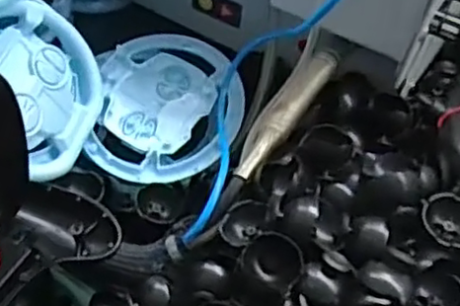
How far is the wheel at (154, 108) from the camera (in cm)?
40.7
